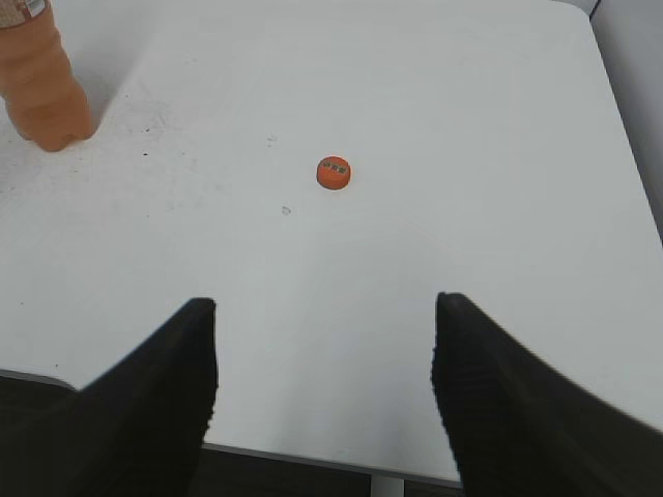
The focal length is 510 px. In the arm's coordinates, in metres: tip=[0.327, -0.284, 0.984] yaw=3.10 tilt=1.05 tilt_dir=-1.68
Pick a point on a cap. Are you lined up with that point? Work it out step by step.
Cap: at (334, 172)
Going straight down, the gripper lands at: (279, 490)
Offset right in the image ≈ 0.034 m
Offset up in the image ≈ 0.236 m
Image right, in the arm's axes = (cos(yaw), sin(yaw)) = (cos(3.10), sin(3.10)) = (-0.999, 0.042)
Image up, in the arm's axes = (-sin(yaw), cos(yaw)) = (-0.042, -0.999)
Move = offset right · image right + offset up · image up = 0.034 · (-0.999, 0.042) + 0.236 · (-0.042, -0.999) = (-0.044, -0.234) m
New position = tip + move = (0.327, -0.284) + (-0.044, -0.234) = (0.283, -0.518) m
Distance to move = √((-0.044)² + (-0.234)²) = 0.238 m
Lined up (within 0.02 m)? 0.238 ≥ 0.02, so no
